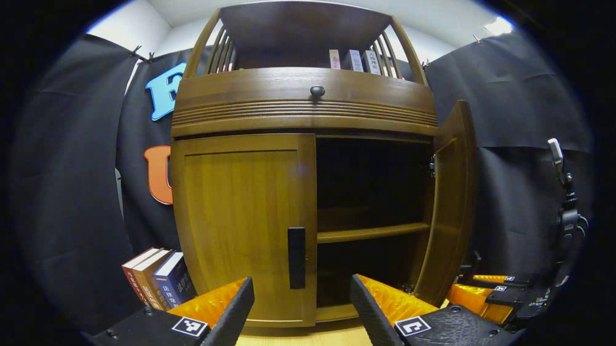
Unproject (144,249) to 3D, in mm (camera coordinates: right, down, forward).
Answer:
(-823, 402, 654)

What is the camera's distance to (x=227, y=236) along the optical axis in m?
0.330

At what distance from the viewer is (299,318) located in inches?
14.37

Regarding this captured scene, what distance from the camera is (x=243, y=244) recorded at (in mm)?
336

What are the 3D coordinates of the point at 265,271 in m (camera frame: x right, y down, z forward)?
(-0.087, 0.224, 0.345)

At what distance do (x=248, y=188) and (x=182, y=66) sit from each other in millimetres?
939

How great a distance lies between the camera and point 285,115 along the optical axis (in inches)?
13.00

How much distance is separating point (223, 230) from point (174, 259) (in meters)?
0.241

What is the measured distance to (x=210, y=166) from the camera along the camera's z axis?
0.316 meters

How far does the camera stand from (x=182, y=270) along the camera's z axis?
38.5 centimetres

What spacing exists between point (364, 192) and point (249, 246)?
1.499 ft

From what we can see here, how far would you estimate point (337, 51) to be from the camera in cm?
58.5

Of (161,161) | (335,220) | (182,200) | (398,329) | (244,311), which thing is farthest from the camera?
(161,161)

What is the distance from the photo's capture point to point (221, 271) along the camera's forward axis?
33.1cm

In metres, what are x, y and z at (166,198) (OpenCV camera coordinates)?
(-0.624, 0.109, 0.695)

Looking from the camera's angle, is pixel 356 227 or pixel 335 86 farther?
pixel 356 227

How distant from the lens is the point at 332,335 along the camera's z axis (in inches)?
13.92

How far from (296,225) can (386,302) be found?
27.0 centimetres

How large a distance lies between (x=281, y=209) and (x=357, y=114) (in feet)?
0.802

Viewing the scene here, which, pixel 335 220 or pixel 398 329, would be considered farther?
pixel 335 220

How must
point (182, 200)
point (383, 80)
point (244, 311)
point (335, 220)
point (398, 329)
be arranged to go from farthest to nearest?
point (335, 220)
point (383, 80)
point (182, 200)
point (244, 311)
point (398, 329)

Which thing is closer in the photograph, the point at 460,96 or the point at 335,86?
the point at 335,86

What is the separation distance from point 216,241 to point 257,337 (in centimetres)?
37.9
